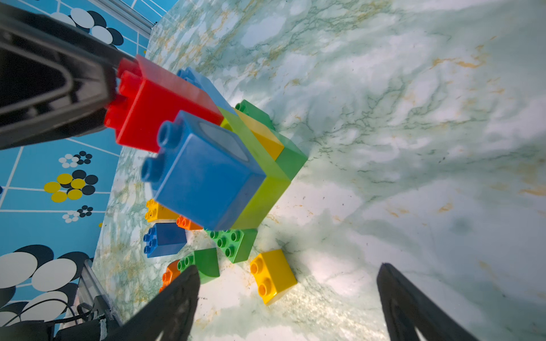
Would the lens need a shorter focus distance for the small blue brick @ (205, 175) than for the small green brick @ (234, 242)?
=> yes
To bring the camera into contact with one of the small blue brick @ (205, 175) or the small green brick @ (234, 242), which needs more travel?
=> the small green brick
